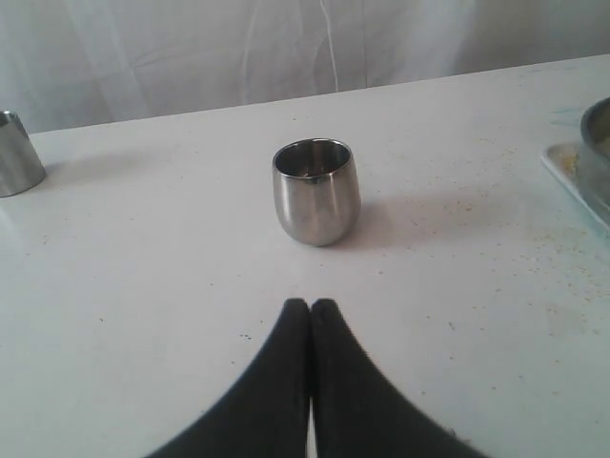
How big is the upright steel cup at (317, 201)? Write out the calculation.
Actual size ≈ 9.5 cm
Edge pixels: (309, 140), (323, 246)
Apparent size = √((323 − 309)² + (246 − 140)²) = 107 px
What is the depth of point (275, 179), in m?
0.376
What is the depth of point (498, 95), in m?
0.627
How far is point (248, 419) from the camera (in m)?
0.068
